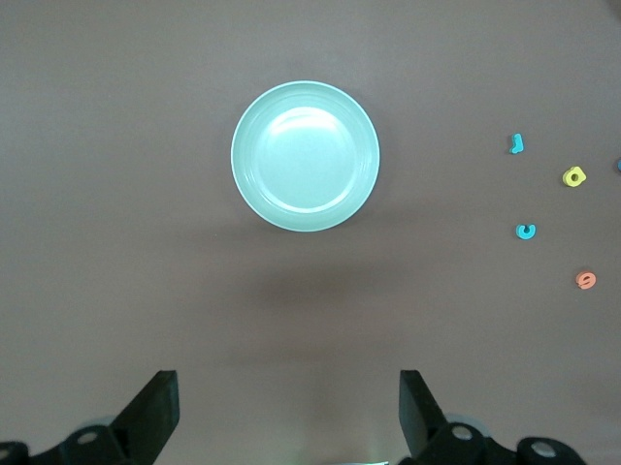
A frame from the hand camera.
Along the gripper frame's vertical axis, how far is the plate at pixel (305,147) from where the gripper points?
6.0 in up
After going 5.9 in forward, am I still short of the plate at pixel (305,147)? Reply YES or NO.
YES
